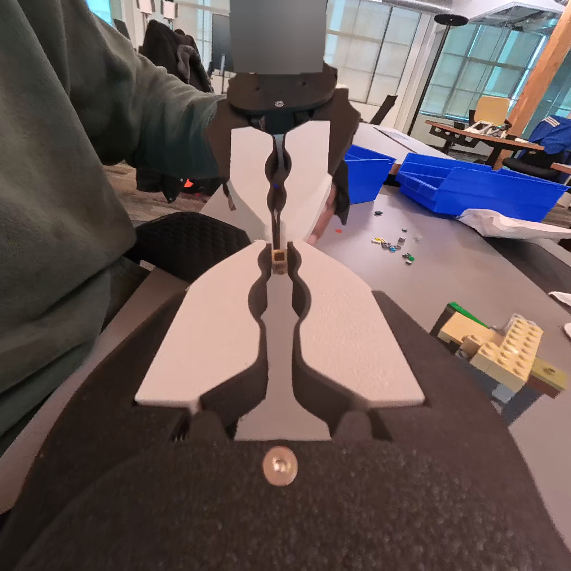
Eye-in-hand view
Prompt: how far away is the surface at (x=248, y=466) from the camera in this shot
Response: 52 mm.

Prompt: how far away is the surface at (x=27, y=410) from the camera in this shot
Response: 185 mm.

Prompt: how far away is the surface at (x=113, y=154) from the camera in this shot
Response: 340 mm.

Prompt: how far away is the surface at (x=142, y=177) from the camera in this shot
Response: 1258 mm.

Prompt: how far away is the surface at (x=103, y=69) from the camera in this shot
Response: 276 mm.

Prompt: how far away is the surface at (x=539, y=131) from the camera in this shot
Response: 3417 mm.

